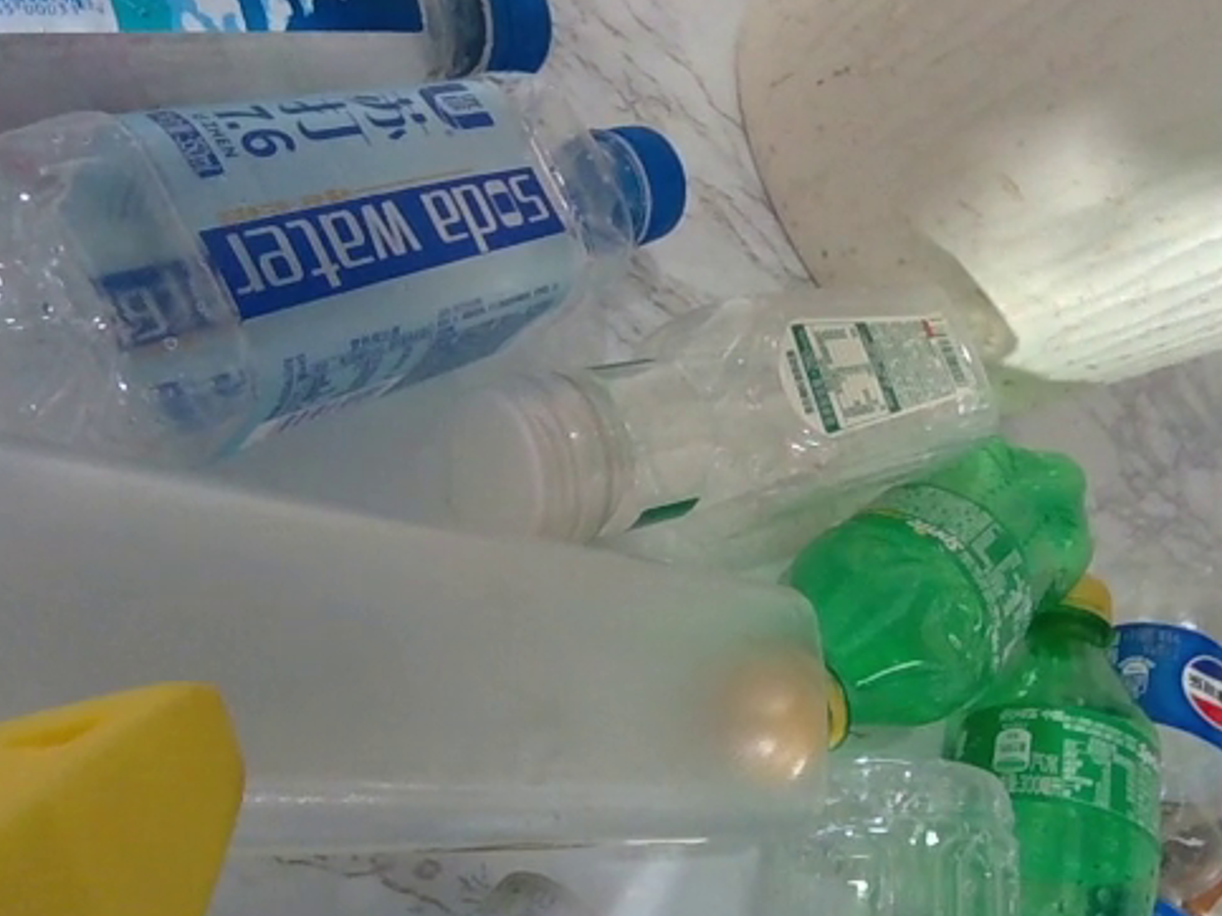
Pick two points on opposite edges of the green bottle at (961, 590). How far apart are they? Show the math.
Actual size ≈ 5.6 cm
Endpoints: (909, 485), (998, 663)
Apparent size = sqrt((998 - 909)^2 + (663 - 485)^2) = 199 px
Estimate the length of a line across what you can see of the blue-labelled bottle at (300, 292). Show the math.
Actual size ≈ 5.8 cm
Endpoints: (282, 100), (312, 418)
Apparent size = sqrt((312 - 282)^2 + (418 - 100)^2) = 319 px
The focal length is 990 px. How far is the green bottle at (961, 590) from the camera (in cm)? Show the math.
Distance = focal length * actual size / apparent size = 990 * 5.6 / 199 = 27.9 cm
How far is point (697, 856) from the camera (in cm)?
25.1
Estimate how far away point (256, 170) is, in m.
0.17
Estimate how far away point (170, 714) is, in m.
0.09
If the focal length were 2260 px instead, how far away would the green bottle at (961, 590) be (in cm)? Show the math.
Distance = focal length * actual size / apparent size = 2260 * 5.6 / 199 = 63.6 cm
